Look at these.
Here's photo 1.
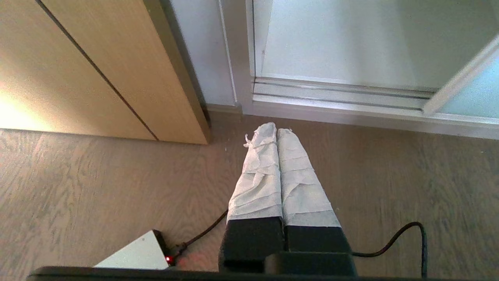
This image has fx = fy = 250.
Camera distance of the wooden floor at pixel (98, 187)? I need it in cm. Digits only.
71.4
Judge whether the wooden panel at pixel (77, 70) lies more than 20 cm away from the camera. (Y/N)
Y
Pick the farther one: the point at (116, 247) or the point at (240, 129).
point at (240, 129)
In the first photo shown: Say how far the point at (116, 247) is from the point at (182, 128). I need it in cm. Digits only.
34.6
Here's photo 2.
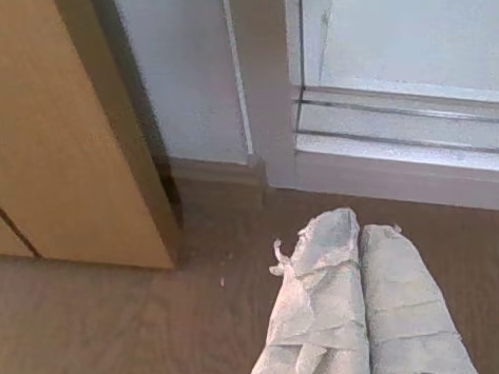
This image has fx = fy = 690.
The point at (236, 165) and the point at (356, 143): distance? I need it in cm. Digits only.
13.7
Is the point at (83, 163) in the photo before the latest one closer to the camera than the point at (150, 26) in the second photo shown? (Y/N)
N
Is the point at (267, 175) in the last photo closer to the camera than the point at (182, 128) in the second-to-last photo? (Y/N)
N
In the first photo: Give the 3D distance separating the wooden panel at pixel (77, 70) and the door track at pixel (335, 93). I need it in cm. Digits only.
61.5
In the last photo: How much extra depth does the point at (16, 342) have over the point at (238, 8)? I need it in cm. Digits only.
14.2
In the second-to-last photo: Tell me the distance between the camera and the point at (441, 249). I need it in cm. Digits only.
61.9
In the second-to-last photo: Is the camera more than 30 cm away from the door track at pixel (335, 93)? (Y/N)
Y
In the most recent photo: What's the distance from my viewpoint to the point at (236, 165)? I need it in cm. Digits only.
78.3
